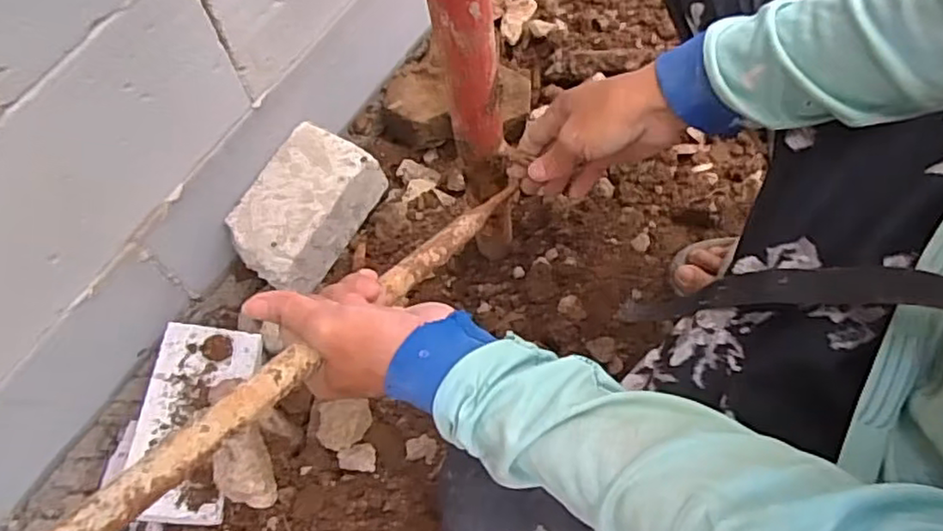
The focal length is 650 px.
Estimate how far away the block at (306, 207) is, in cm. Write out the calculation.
Opposite edges: (355, 144), (257, 274)
True size ≈ 19.5 cm
Size in pixels = sqrt((355 - 257)^2 + (274 - 144)^2) = 163 px
Depth = focal length * true size / size in pixels = 650 * 19.5 / 163 = 77.8 cm
